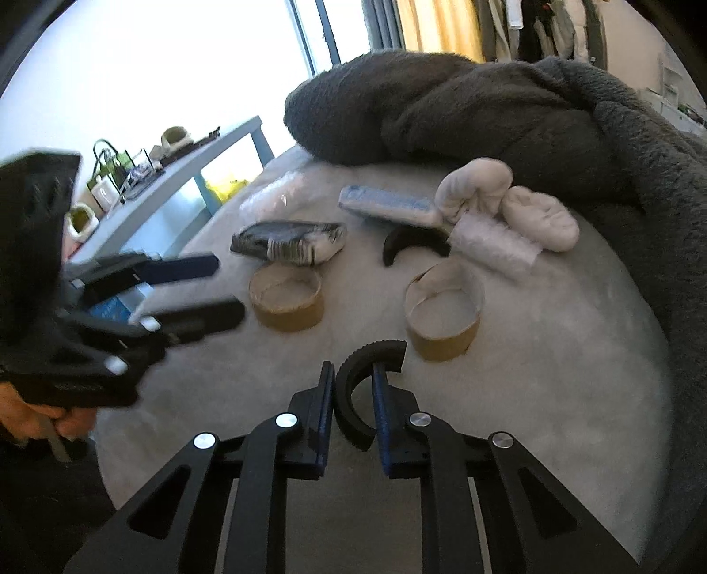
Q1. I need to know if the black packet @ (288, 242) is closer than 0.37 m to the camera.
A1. yes

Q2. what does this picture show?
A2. two black grippers working over a grey surface scattered with cardboard rings, curved black pieces and small packets, next to a dark fluffy blanket.

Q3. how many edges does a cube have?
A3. a cube has 12 edges.

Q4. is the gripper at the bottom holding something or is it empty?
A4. holding something

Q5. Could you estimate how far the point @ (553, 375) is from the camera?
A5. approximately 0.115 m

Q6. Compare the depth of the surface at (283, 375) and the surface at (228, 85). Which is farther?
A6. the surface at (228, 85)

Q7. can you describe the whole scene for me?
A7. a black gripper is holding a curved black piece over a grey, soft-looking surface, with a second black gripper coming in from the left. two cardboard rings, another curved black piece, some small packets and a white bundle are spread out on the surface. a dark fluffy blanket is heaped behind them, and there are hanging clothes and a bright window in the background.

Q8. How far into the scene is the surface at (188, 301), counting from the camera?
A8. approximately 0.191 m

